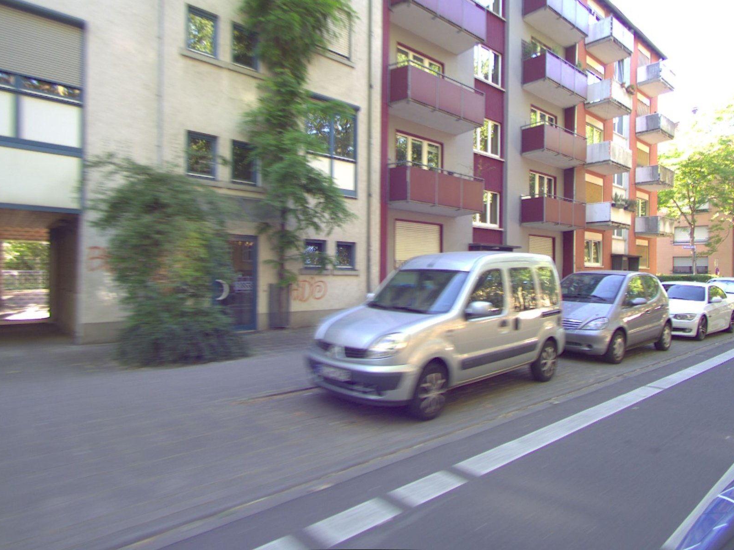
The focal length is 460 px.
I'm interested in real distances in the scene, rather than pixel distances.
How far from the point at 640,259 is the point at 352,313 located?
975 inches

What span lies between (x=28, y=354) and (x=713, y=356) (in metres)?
11.9

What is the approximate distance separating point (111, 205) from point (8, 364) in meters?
2.65

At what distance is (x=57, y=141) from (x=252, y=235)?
13.4 ft

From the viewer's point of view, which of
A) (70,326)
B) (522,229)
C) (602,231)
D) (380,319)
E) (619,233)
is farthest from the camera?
(619,233)

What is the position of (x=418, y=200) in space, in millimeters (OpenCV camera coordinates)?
(1511, -2104, 13396)

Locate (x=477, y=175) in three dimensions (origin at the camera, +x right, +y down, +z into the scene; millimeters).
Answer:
(3714, -3200, 15216)

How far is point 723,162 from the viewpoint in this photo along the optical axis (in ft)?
117

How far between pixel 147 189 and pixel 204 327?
2.29m

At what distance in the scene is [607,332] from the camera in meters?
7.72

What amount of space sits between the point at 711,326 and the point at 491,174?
29.7ft

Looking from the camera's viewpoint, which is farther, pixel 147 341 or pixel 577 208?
pixel 577 208

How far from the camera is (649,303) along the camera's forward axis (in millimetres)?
8662

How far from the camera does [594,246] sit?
22517mm

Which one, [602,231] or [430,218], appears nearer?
[430,218]

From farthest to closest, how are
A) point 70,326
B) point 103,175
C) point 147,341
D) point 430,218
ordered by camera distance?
point 430,218
point 70,326
point 103,175
point 147,341

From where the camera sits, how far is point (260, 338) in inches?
374

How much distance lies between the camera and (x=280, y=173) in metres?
9.29

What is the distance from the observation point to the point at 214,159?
27.4 feet

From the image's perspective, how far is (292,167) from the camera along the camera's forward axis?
9.18 m

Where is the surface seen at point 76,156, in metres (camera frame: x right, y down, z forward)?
(-5.38, -2.10, 8.40)

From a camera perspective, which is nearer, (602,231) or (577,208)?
(577,208)

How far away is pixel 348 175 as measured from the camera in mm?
12495
